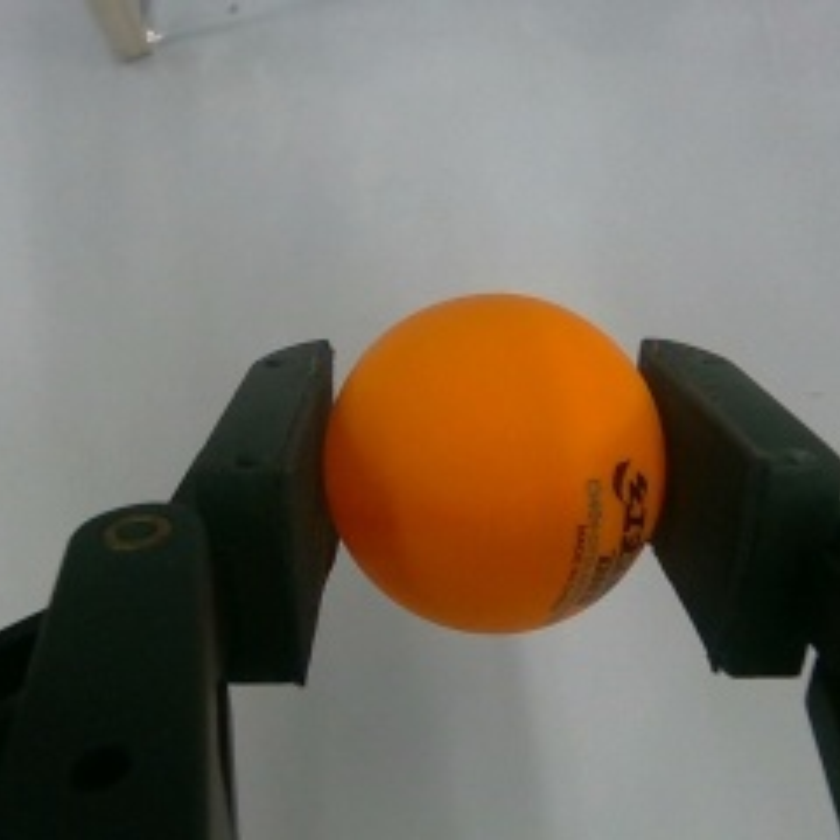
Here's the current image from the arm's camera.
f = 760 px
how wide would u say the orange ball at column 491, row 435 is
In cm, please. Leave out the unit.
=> 4
